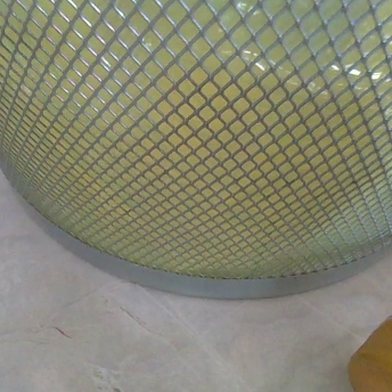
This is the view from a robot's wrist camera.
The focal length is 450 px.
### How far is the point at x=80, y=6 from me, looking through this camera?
7.6 cm.

